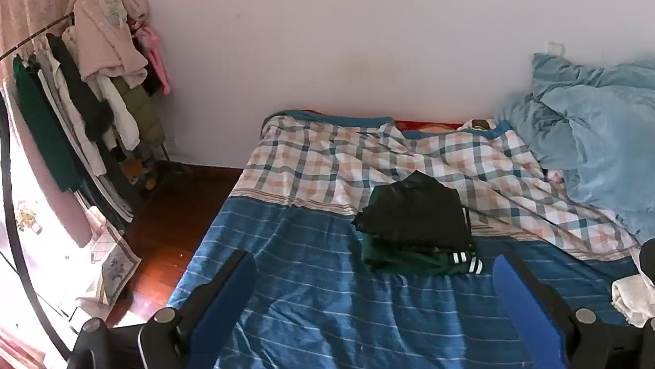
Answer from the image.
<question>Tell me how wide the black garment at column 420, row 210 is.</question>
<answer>The width of the black garment at column 420, row 210 is 330 millimetres.</answer>
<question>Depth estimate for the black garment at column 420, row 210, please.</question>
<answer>Along the camera's viewing axis, the black garment at column 420, row 210 is 882 millimetres out.</answer>
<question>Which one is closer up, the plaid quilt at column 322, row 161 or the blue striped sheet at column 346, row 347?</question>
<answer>In the depth comparison of the plaid quilt and the blue striped sheet, the closer one is the blue striped sheet.</answer>
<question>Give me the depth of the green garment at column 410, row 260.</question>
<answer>The green garment at column 410, row 260 has a depth from the camera of 788 millimetres.</answer>
